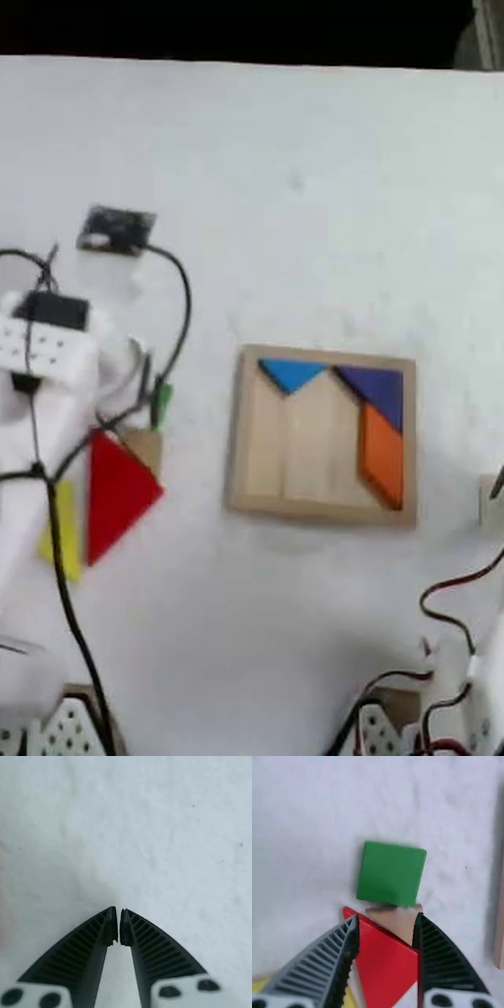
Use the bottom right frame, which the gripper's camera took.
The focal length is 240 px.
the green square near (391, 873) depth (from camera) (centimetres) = 13
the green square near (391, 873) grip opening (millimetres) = 35
